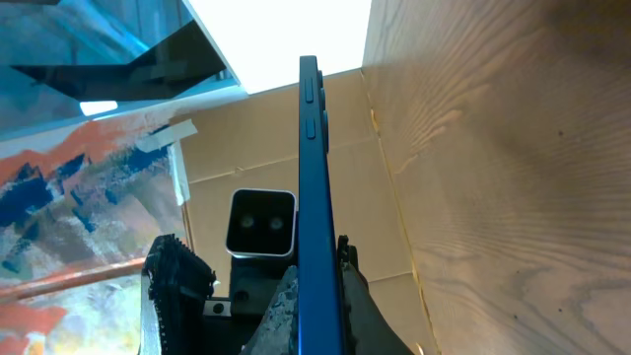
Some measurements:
measured depth of pixel (25,330): 87.1 centimeters
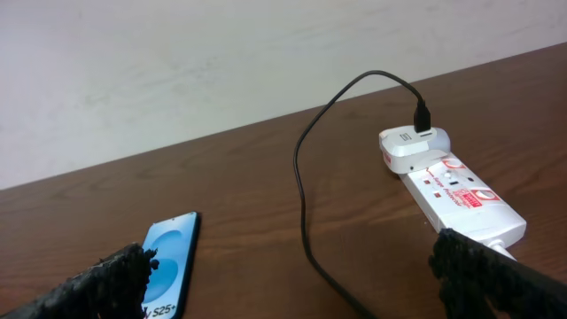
measured depth of pixel (57,179): 65.7 centimeters
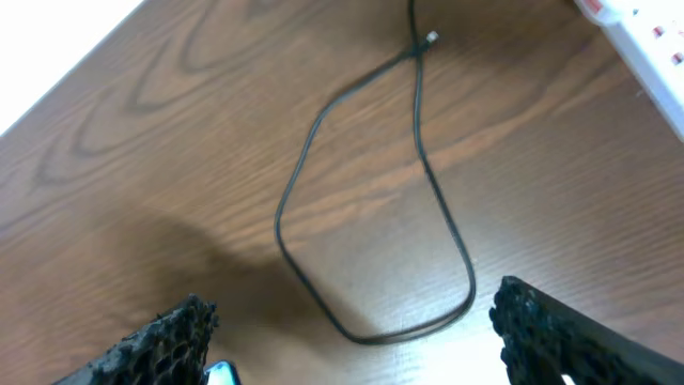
measured depth of pixel (242,274): 37.8 centimeters
